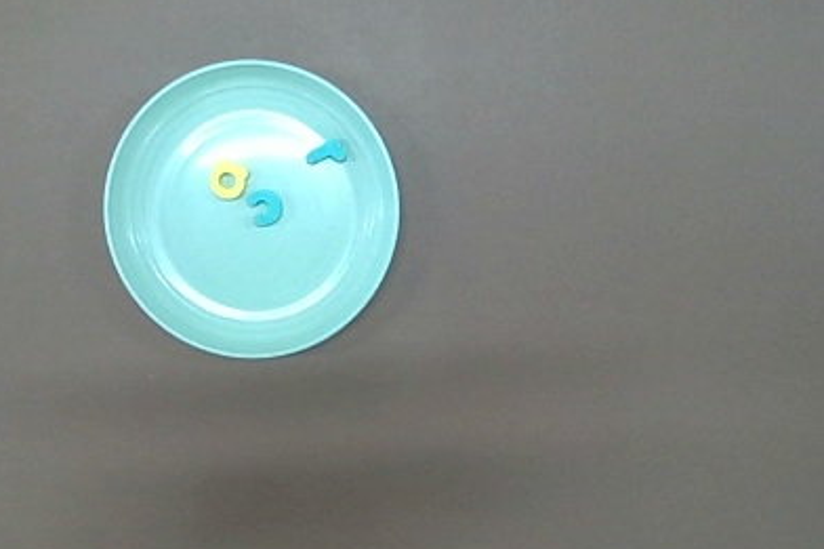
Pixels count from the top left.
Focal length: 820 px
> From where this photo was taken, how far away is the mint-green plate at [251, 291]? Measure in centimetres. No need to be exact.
57 centimeters
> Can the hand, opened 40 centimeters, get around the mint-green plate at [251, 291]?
yep
